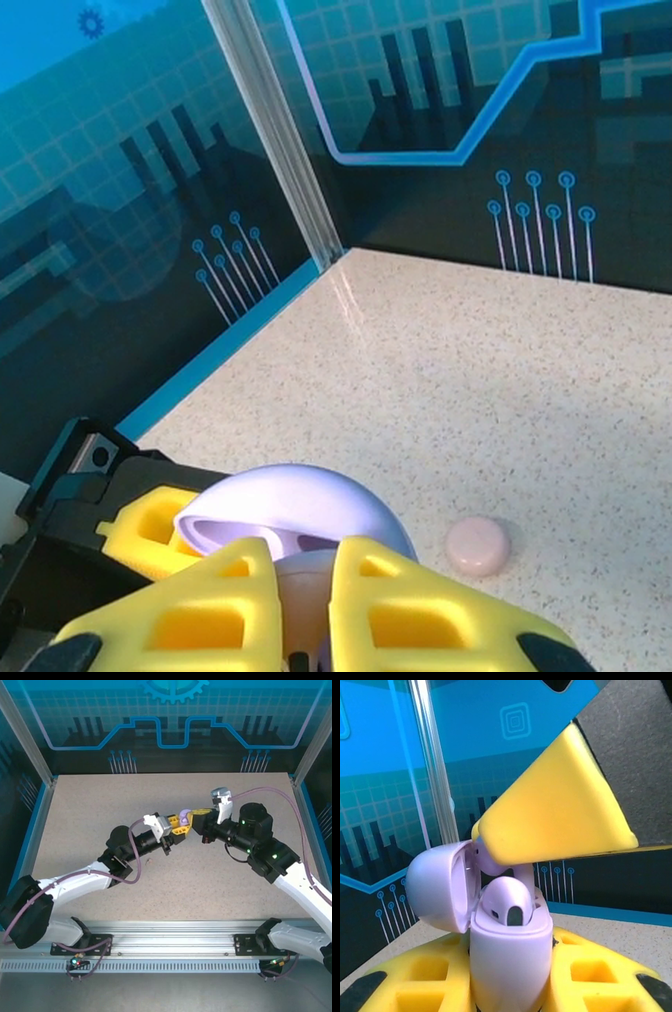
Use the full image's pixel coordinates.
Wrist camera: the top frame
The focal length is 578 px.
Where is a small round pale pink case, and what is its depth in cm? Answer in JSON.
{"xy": [480, 546], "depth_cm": 44.3}
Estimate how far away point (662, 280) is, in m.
0.59
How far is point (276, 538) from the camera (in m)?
0.10
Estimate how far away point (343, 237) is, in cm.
93.7
